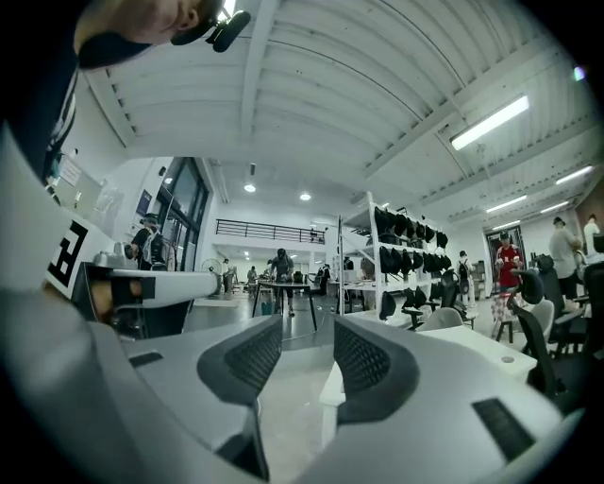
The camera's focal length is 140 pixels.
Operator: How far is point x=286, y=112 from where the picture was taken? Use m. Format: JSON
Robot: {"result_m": 1.36}
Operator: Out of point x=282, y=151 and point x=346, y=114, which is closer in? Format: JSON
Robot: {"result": "point x=346, y=114"}
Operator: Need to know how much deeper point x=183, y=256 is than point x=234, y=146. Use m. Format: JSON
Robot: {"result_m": 2.79}
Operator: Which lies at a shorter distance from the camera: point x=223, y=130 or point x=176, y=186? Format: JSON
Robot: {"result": "point x=223, y=130"}
